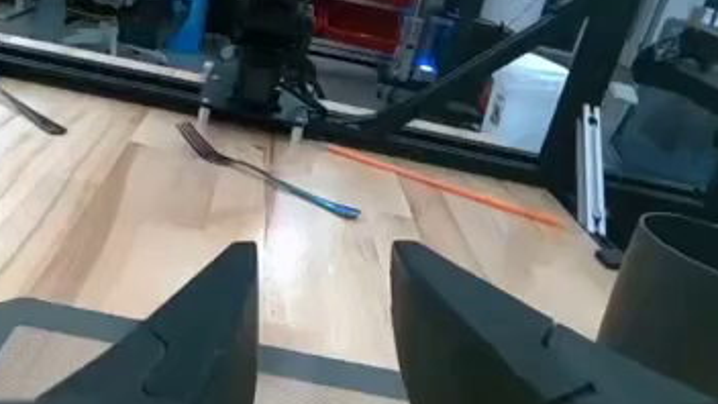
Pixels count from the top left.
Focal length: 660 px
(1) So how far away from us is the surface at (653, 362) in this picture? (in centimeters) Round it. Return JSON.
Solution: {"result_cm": 36}
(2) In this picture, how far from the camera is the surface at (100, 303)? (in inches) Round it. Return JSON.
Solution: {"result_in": 15}
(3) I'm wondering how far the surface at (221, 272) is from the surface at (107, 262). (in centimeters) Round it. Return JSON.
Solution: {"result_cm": 37}
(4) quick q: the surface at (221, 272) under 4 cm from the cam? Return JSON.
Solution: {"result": false}
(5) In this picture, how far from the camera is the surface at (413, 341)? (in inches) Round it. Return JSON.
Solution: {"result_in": 4}
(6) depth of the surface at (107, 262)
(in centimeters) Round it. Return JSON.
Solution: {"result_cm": 43}
